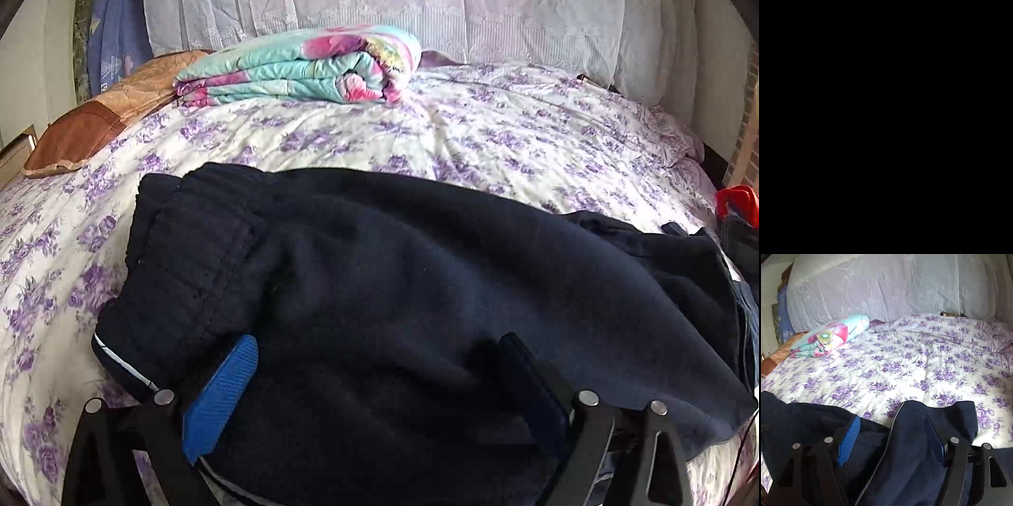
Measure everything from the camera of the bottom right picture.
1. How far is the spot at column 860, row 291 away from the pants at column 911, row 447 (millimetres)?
Looks like 879 millimetres.
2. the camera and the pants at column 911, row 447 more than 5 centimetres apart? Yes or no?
Yes
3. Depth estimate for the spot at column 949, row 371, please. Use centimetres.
Around 31.5 centimetres.
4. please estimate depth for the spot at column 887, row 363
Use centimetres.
Looks like 38.1 centimetres.
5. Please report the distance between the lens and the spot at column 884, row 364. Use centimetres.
Estimated at 38.3 centimetres.
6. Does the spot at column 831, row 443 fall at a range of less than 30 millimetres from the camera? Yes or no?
No
